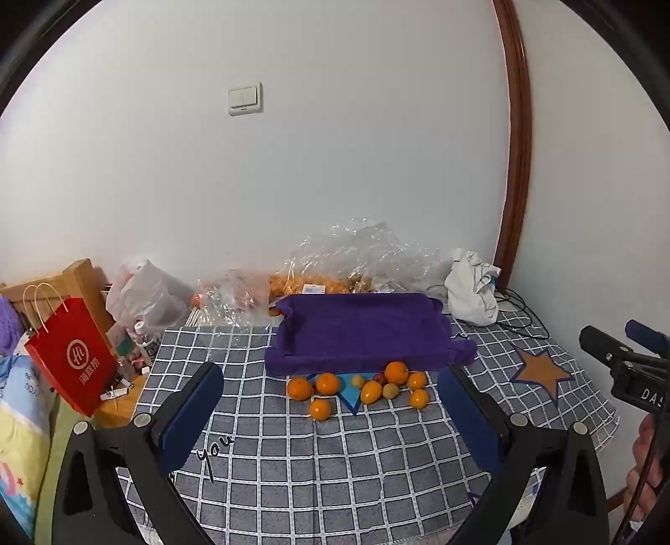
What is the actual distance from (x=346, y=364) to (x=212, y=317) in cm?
30.8

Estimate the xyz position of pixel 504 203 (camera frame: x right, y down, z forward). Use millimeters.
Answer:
(570, -286, 670)

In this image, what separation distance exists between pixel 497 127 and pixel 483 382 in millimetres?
720

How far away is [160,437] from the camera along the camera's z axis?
2.23 inches

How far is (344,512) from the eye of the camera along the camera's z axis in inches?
9.20

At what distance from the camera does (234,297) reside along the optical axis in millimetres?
558

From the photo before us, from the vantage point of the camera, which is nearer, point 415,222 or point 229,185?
point 229,185

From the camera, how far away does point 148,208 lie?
1.926 ft

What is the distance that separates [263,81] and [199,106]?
6.92 inches

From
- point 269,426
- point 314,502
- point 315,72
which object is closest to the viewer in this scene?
point 314,502

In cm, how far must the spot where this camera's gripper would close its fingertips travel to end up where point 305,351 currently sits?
36.8

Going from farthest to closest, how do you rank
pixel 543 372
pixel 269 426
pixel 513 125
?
pixel 513 125
pixel 543 372
pixel 269 426

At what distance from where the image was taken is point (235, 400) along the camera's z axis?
38.2cm

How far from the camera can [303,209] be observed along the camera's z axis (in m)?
0.648

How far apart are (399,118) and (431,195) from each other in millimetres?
233

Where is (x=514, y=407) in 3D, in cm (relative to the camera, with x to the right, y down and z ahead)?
(32.5, 20.6, 33.4)

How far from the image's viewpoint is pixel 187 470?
26.2 cm

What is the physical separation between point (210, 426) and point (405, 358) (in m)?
0.351

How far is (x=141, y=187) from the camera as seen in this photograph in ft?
1.812

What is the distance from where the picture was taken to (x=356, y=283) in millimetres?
656

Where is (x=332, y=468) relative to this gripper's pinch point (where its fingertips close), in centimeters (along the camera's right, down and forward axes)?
(0.3, 20.5, 15.7)

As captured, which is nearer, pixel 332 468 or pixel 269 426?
pixel 332 468

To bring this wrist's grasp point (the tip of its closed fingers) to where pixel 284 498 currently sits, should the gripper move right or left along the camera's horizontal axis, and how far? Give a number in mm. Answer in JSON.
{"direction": "left", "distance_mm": 60}

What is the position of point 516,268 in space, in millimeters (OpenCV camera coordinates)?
(622, -72, 695)

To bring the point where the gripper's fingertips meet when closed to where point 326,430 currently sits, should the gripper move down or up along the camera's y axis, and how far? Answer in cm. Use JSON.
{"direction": "down", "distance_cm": 17.3}

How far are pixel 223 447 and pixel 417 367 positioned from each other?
0.355 metres

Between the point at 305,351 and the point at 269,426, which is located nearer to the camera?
the point at 269,426
